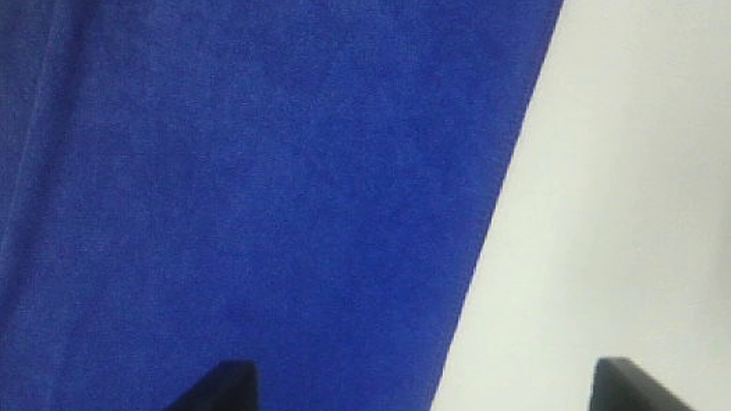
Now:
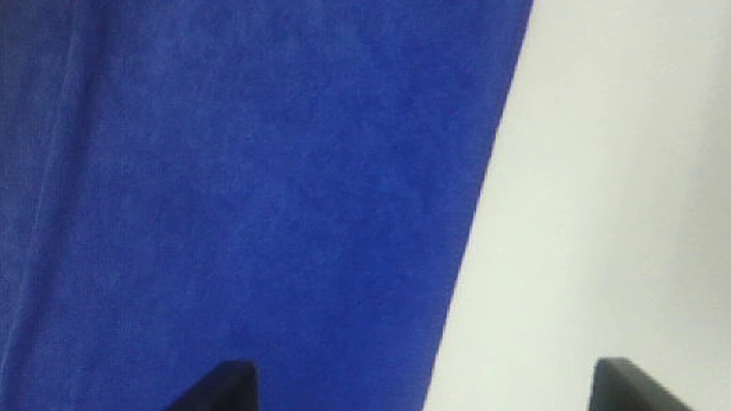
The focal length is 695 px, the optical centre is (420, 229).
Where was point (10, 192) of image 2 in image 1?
out of view
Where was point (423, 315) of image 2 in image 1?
[437, 303]
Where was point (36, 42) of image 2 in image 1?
out of view
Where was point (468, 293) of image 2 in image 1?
[486, 282]
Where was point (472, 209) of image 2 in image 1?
[495, 192]
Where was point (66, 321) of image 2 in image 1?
[50, 288]
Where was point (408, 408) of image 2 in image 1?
[416, 400]
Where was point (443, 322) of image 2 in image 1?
[458, 311]
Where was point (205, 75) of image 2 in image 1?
[206, 29]
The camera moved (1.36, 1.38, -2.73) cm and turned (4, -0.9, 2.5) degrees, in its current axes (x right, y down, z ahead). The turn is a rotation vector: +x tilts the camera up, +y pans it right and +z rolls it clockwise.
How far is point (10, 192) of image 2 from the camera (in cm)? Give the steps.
In image 1: out of view, so can't triangulate
Depth by eye ≈ 40.2 cm
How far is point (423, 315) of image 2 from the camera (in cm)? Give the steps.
In image 1: (437, 303)
Lens distortion: small
With the camera's turn undone = (437, 303) rotated by (-4, 0.9, -2.5) degrees = (452, 351)
Parallax in y = 351 − 315 = 36 px
Pixels from centre = 351 − 229 = 122 px
Depth = (focal length × move down − pixels from centre × move ahead) / parallax = (695 × 1.38 − 122 × (-2.73)) / 36 = (959.1 − (-333.06)) / 36 = 1292.16 / 36 = 35.9 cm
